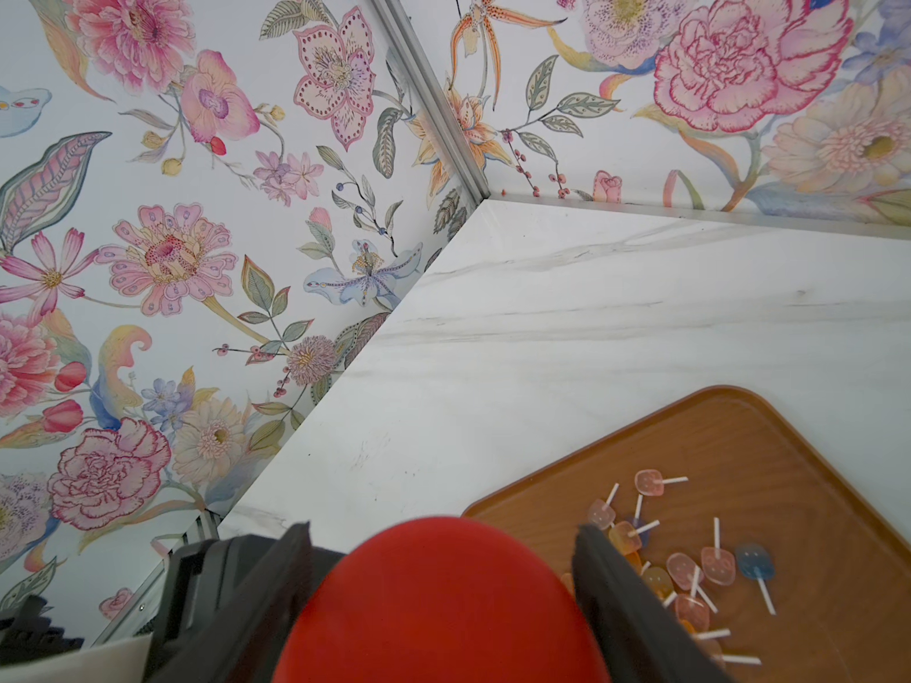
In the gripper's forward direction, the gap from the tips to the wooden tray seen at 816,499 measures 143 mm.
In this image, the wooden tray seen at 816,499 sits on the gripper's right.
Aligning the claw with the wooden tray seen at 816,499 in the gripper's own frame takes 270 mm right and 140 mm down.
